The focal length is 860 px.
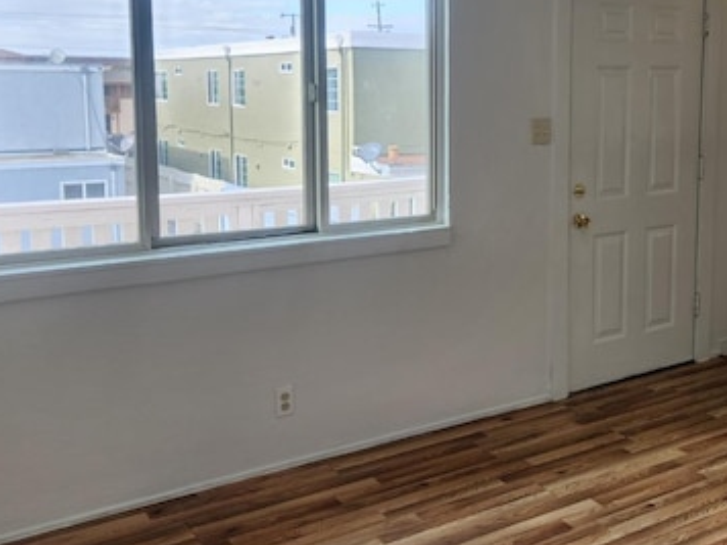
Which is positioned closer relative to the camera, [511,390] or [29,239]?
[29,239]

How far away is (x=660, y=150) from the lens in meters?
4.05

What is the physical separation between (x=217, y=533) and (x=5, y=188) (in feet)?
4.27

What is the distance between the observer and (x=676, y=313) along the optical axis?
430 centimetres

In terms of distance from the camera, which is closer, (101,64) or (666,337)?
(101,64)

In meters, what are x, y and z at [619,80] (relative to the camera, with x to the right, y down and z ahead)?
(1.19, -0.90, 3.86)

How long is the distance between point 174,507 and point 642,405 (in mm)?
2062

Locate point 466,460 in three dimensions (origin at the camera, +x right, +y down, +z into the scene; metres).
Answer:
(0.41, 0.74, 3.43)

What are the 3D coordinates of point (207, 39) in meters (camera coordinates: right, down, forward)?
(-0.54, -0.82, 3.07)

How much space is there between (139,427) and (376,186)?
4.06ft

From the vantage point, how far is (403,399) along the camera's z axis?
3611mm

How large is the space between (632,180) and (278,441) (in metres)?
2.02

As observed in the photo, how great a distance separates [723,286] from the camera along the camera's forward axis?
4.41 meters

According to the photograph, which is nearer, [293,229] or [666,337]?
[293,229]

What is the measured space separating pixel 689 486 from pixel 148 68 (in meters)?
2.44

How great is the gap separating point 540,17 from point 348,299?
146 cm

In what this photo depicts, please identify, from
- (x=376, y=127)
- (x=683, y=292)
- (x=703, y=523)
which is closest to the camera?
(x=703, y=523)

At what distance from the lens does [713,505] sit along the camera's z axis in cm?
298

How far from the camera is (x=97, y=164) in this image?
2.98 m

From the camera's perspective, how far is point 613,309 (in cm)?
410

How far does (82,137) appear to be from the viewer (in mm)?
2944

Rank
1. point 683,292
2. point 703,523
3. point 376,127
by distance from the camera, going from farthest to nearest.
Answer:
point 683,292 > point 376,127 > point 703,523

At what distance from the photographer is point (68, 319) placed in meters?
2.95
